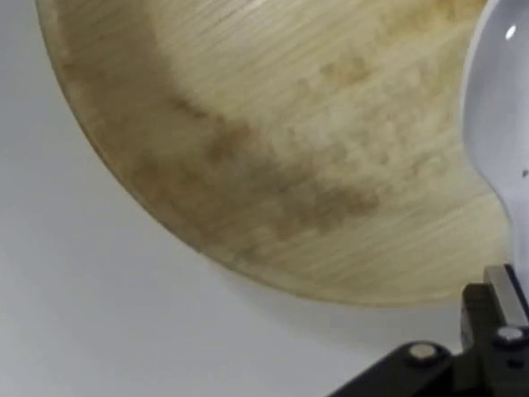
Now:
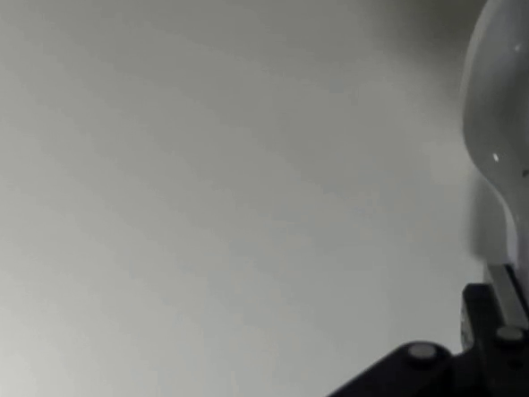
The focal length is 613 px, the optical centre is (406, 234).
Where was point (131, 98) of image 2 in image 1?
[222, 346]
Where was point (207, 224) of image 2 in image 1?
out of view
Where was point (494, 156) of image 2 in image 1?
moved
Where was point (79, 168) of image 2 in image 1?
[172, 380]
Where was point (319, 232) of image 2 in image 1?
out of view
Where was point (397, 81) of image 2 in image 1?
hidden
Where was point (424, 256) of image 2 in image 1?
out of view
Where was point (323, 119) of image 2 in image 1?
[342, 377]
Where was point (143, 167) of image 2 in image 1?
[219, 385]
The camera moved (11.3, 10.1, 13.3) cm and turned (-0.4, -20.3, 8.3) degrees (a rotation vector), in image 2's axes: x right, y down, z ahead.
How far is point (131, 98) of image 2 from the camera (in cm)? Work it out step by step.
Same point in image 1: (222, 346)
Lens distortion: small
With the camera's turn undone = (222, 346) rotated by (0.4, 20.3, -8.3) degrees = (461, 347)
Shift in x = 461 - 131 = 330 px
Pixels from centre = 461 - 406 = 55 px
Depth = (focal length * move right - pixels from centre * move ahead) / shift = (613 * 11.3 - 55 * 13.3) / 330 = (6926.9 - 731.5) / 330 = 6195.4 / 330 = 18.8 cm
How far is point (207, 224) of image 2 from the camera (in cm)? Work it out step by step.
Same point in image 1: out of view, so can't triangulate
Estimated depth ≈ 19.2 cm
